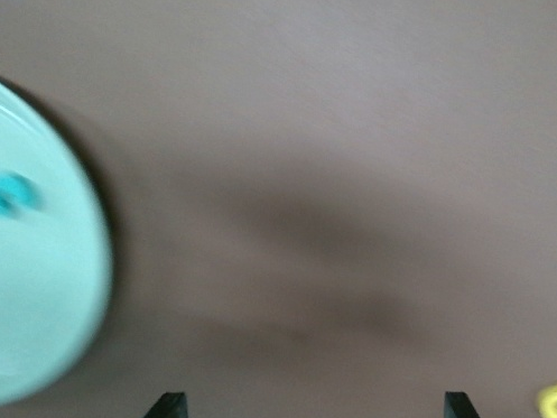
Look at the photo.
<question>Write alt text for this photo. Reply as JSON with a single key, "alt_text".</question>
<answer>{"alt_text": "Blurry view of a grey-brown surface with part of a light turquoise plate at the left, dark gripper tips at the bottom and a bit of something yellow at the lower right."}</answer>
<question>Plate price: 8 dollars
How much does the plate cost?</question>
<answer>8 dollars</answer>
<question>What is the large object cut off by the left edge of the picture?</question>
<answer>A plate or similar round dish</answer>
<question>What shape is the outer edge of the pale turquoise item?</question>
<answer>Round, like a circle</answer>
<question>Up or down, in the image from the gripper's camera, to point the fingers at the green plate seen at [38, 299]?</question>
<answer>Up.</answer>
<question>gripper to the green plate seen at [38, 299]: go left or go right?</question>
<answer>Left.</answer>
